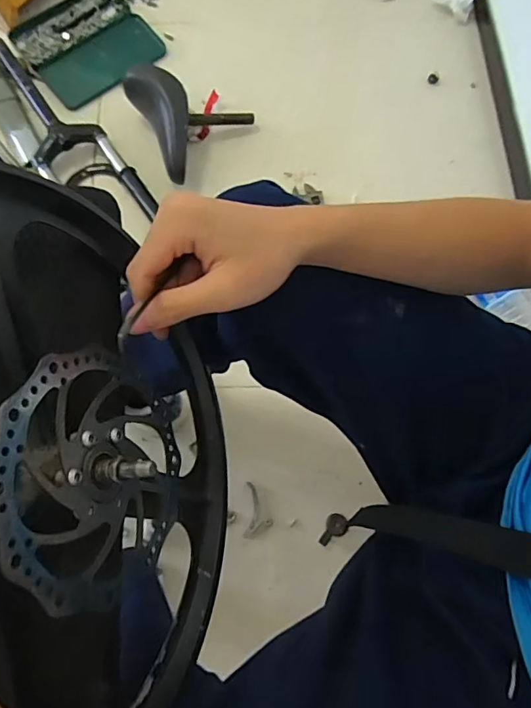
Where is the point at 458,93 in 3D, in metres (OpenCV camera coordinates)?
(0.377, -0.514, 0.993)

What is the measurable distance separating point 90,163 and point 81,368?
2.482 feet

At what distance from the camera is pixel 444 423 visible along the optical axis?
1.570 feet

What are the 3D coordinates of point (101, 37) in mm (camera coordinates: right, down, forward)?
(-335, -643, 984)

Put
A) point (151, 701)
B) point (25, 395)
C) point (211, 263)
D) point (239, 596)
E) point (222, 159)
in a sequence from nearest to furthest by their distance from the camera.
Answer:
point (25, 395) → point (211, 263) → point (151, 701) → point (239, 596) → point (222, 159)

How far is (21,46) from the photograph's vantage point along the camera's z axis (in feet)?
3.304

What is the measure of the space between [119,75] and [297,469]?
0.852m

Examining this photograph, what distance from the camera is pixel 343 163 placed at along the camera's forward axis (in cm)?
98.4

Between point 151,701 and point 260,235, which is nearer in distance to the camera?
point 260,235

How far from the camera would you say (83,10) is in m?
1.022

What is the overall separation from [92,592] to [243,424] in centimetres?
49.6

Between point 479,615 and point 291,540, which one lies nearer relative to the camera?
point 479,615

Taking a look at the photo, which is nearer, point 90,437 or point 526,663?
point 90,437

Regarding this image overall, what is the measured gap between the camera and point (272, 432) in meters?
0.781

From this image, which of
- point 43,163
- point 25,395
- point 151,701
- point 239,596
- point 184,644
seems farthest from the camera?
point 43,163

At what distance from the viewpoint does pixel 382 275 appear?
14.95 inches

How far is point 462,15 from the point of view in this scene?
1.034 m

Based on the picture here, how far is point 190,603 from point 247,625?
34.1 centimetres

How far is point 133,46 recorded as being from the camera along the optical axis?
3.210 feet

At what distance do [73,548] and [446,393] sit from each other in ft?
1.136

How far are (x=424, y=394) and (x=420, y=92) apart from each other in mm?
783

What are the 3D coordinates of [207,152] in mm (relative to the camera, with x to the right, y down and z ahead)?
(-116, -392, 961)

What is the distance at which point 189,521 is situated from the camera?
0.463m
